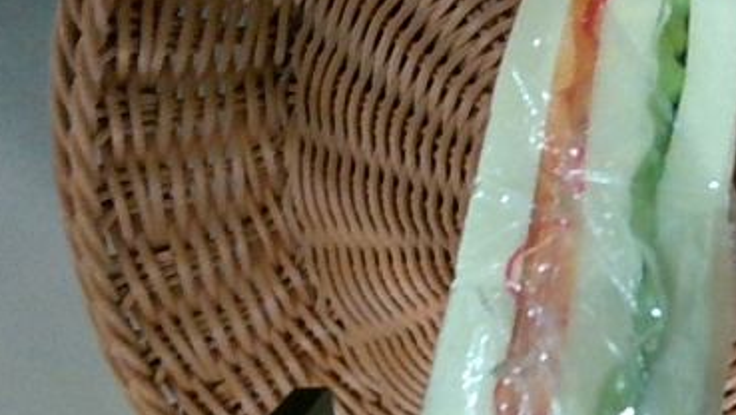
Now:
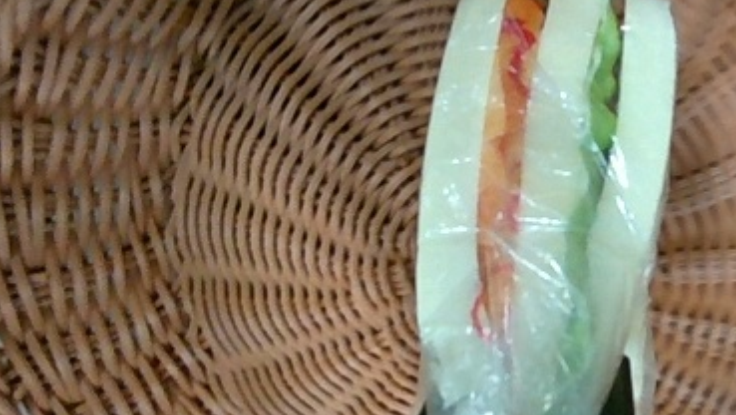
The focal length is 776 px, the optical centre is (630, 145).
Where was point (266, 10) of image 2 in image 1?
out of view
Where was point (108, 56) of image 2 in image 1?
[204, 16]
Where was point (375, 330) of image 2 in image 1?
hidden
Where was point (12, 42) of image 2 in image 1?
[105, 8]
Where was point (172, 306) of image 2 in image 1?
[298, 278]
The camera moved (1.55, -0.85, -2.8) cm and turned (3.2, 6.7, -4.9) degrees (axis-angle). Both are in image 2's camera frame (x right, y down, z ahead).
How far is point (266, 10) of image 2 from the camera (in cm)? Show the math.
In image 1: out of view, so can't triangulate
Estimated depth ≈ 23.4 cm
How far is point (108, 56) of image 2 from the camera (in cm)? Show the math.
In image 1: (204, 16)
Lens distortion: small
Corrected for the turn = (204, 16) rotated by (-3.2, -6.7, 4.9) degrees = (94, 10)
Shift in y = 10 - 56 = -46 px
Pixels from centre = 10 - 145 = -135 px
Depth = (focal length * move down - pixels from centre * move ahead) / shift = (776 * (-0.85) - (-135) * (-2.8)) / (-46) = (-659.6 - 378) / (-46) = -1037.6 / (-46) = 22.6 cm
